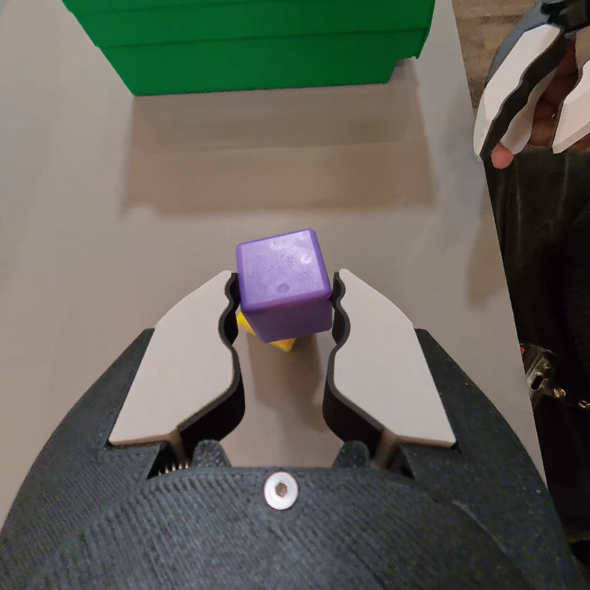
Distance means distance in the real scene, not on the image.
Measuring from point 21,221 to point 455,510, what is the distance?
1.199 feet

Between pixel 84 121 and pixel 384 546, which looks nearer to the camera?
pixel 384 546

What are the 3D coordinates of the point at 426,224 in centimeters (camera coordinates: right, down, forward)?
(11.6, -6.3, 25.5)

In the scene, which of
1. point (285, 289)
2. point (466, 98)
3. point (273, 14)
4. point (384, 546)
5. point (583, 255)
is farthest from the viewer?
point (466, 98)

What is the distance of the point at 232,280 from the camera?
123 mm

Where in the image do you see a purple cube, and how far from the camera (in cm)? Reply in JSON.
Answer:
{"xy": [283, 284], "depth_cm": 12.7}

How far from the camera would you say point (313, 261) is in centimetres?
13.1

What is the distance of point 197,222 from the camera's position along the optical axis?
0.255 meters

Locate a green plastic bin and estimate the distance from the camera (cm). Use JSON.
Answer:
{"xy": [252, 31], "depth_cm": 23.7}

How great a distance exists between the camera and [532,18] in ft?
0.654

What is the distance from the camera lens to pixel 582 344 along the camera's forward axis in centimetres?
25.6

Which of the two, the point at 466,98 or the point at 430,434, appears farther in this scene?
the point at 466,98

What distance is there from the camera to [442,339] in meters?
0.228

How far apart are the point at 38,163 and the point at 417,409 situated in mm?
382

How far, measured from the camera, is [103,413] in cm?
6.5

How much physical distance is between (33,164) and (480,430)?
0.397 meters

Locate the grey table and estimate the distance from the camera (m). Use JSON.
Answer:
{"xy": [59, 218], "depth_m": 0.256}

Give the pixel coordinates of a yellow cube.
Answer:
(283,344)

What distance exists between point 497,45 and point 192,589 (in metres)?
1.856

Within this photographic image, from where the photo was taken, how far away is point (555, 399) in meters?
0.272

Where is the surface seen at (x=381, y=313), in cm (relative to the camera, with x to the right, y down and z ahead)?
(3.1, 0.6, 10.1)
